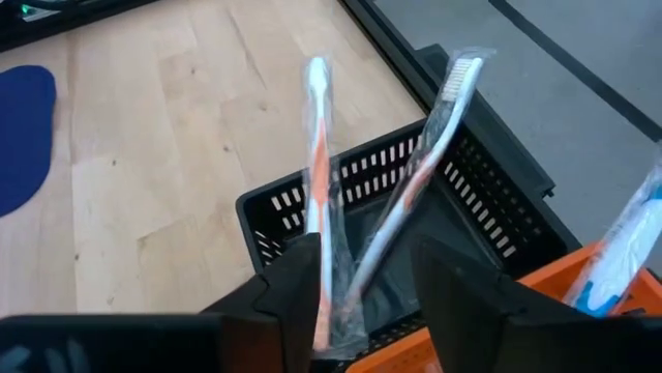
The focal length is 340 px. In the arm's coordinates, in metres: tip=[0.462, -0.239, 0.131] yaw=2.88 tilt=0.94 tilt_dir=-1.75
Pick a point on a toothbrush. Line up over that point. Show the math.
Toothbrush: at (318, 224)
Spot straight below the gripper: (369, 323)
Offset right in the picture ≈ -0.027 m
Offset up in the picture ≈ 0.046 m
Picture right, in the arm's axes = (cos(yaw), sin(yaw)) = (cos(2.88), sin(2.88)) = (-0.966, 0.259)
Picture up, in the arm's axes = (-sin(yaw), cos(yaw)) = (-0.259, -0.966)
Move = offset right × picture right + offset up × picture up = -0.027 × (-0.966, 0.259) + 0.046 × (-0.259, -0.966) = (0.014, -0.051) m
New position = tip + move = (0.462, -0.239) + (0.014, -0.051) = (0.476, -0.290) m
Length of the move = √(0.014² + (-0.051)²) = 0.053 m
Lined up to begin with (within 0.02 m)? 0.053 ≥ 0.02, so no
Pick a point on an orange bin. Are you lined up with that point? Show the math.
Orange bin: at (408, 356)
Spot straight below the gripper: (369, 323)
Offset right in the picture ≈ 0.018 m
Offset up in the picture ≈ -0.023 m
Picture right, in the arm's axes = (cos(yaw), sin(yaw)) = (cos(2.88), sin(2.88)) = (-0.966, 0.259)
Picture up, in the arm's axes = (-sin(yaw), cos(yaw)) = (-0.259, -0.966)
Move = offset right × picture right + offset up × picture up = 0.018 × (-0.966, 0.259) + (-0.023) × (-0.259, -0.966) = (-0.011, 0.027) m
New position = tip + move = (0.462, -0.239) + (-0.011, 0.027) = (0.451, -0.212) m
Length of the move = √((-0.011)² + 0.027²) = 0.029 m
Lined up (within 0.02 m)? 0.029 ≥ 0.02, so no
